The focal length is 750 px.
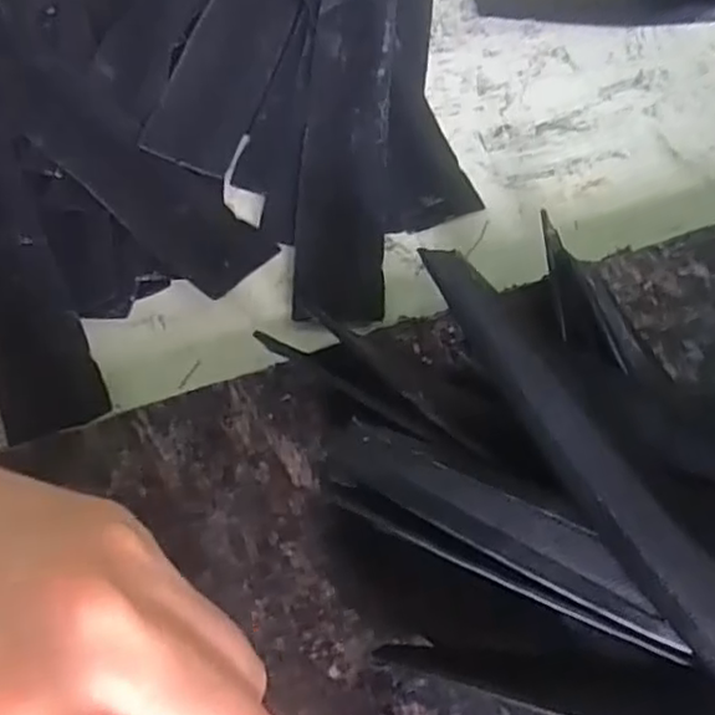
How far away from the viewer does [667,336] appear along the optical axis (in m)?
0.241

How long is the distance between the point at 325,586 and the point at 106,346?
121 millimetres

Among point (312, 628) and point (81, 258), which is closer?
point (312, 628)

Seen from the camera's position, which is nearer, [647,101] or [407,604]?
[407,604]

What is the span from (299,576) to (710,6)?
0.311m

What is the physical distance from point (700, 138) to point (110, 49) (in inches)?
10.04

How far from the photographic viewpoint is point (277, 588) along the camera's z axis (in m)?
0.217

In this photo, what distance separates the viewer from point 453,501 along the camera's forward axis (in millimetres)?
200

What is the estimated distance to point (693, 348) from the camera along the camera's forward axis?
0.239 m

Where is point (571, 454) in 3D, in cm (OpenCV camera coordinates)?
(5.9, 2.6, 20.4)

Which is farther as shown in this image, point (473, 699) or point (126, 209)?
point (126, 209)

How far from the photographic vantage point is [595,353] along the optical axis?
0.222m

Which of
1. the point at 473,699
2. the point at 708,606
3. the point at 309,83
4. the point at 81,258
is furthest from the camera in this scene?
the point at 309,83

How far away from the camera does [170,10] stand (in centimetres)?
32.7

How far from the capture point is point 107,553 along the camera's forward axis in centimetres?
16.4

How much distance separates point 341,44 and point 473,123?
6.7 cm

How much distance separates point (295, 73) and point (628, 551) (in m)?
0.232

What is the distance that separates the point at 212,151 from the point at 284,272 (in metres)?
0.062

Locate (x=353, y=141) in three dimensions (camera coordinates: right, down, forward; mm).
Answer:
(-1, -88, 298)

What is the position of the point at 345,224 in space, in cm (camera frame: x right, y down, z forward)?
(-0.5, -5.2, 28.8)

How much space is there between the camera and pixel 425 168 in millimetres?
296

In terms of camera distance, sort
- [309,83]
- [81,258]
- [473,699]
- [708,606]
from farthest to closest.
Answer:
[309,83] > [81,258] > [473,699] > [708,606]

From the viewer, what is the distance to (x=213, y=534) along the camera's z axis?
224mm
